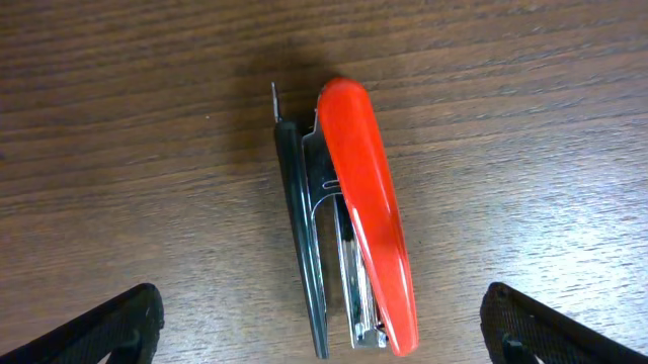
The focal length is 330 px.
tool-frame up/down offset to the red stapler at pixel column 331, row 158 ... 0.04 meters up.
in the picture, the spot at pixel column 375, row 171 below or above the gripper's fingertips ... Above.
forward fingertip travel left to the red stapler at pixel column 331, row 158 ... 0.02 meters.
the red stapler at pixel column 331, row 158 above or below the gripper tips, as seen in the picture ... Above.
